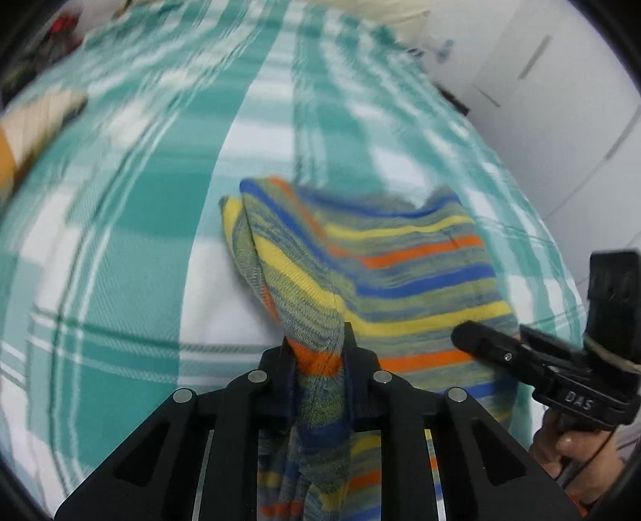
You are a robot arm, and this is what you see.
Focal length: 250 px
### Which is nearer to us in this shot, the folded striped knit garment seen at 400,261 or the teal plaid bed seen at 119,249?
Between the folded striped knit garment seen at 400,261 and the teal plaid bed seen at 119,249, the one that comes first in depth is the teal plaid bed.

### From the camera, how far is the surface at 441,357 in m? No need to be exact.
In this image, the depth of the surface at 441,357 is roughly 0.15m.

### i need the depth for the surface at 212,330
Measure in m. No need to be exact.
Looking through the camera, the surface at 212,330 is about 0.13m away.

